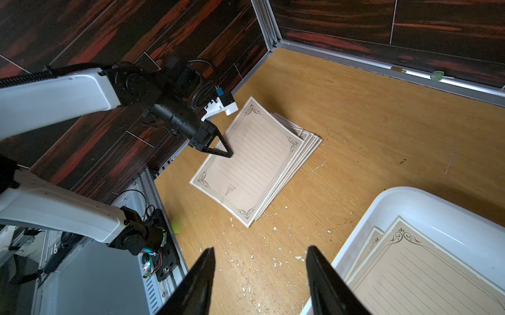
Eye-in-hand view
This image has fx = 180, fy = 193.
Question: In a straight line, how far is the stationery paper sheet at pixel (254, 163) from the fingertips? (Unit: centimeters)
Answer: 40.0 cm

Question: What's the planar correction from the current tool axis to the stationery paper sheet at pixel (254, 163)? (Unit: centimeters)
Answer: 0.8 cm left, 15.0 cm down

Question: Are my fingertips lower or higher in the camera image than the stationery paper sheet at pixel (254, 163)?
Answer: lower

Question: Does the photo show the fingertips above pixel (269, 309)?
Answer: yes

